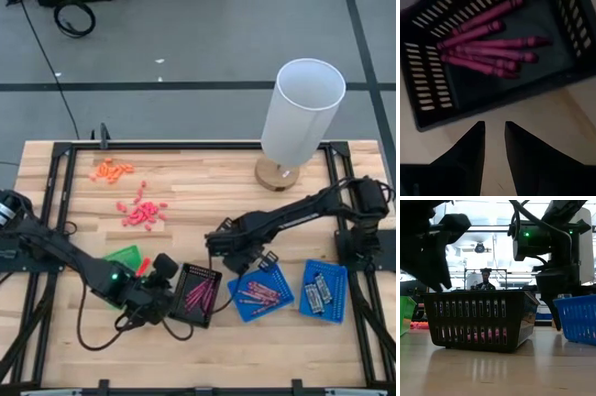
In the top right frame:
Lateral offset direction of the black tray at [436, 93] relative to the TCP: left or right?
Hmm, left.

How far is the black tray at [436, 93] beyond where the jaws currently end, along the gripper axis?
8.2 centimeters more.

